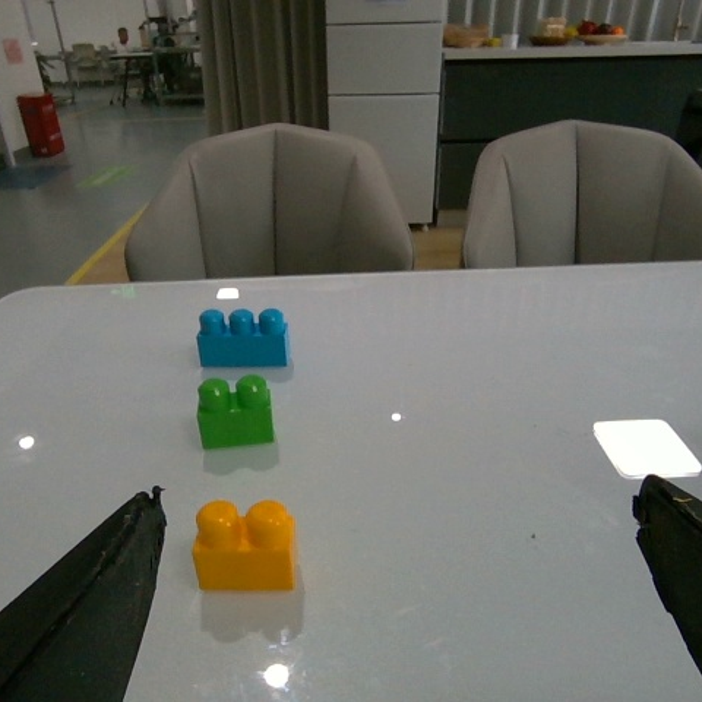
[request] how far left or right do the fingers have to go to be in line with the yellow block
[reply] For the yellow block: 6.3 centimeters to the left.
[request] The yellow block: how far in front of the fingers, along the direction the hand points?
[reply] Something like 18.6 centimeters.
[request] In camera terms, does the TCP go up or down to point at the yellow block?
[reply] It has to go down to point at the yellow block.
